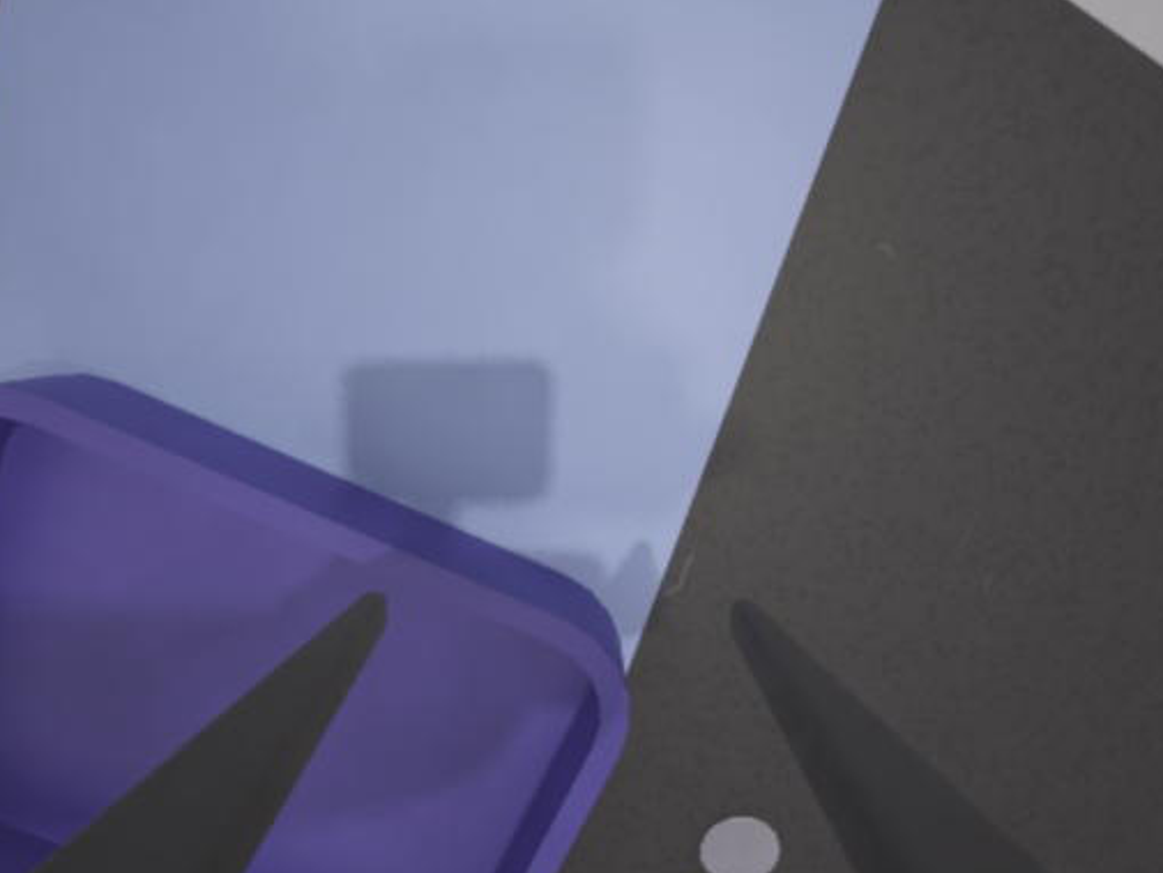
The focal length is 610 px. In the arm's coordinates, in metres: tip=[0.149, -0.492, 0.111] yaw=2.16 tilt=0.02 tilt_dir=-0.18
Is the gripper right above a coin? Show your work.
Coin: pixel (740, 848)
Spot straight below the gripper: (565, 500)
Gap right in the image: about 0.060 m
Gap up in the image: about -0.119 m
Image right, in the arm's axes = (cos(yaw), sin(yaw)) = (cos(2.16), sin(2.16)) = (-0.556, 0.831)
Image up, in the arm's axes = (-sin(yaw), cos(yaw)) = (-0.831, -0.556)
Move = gap right * image right + gap up * image up = 0.060 * (-0.556, 0.831) + (-0.119) * (-0.831, -0.556) = (0.066, 0.116) m
Target = tip + move = (0.149, -0.492) + (0.066, 0.116) = (0.215, -0.376) m
Length of the move = sqrt(0.066^2 + 0.116^2) = 0.133 m
Lined up (within 0.02 m)? 0.133 >= 0.02, so no
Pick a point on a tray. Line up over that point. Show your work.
Tray: pixel (162, 613)
Spot straight below the gripper: (565, 500)
Gap right in the image: about -0.122 m
Gap up in the image: about -0.038 m
Image right, in the arm's axes = (cos(yaw), sin(yaw)) = (cos(2.16), sin(2.16)) = (-0.556, 0.831)
Image up, in the arm's axes = (-sin(yaw), cos(yaw)) = (-0.831, -0.556)
Move = gap right * image right + gap up * image up = -0.122 * (-0.556, 0.831) + (-0.038) * (-0.831, -0.556) = (0.099, -0.080) m
Target = tip + move = (0.149, -0.492) + (0.099, -0.080) = (0.248, -0.572) m
Length of the move = sqrt(0.099^2 + (-0.080)^2) = 0.127 m
Already lined up (within 0.02 m)? 0.127 >= 0.02, so no
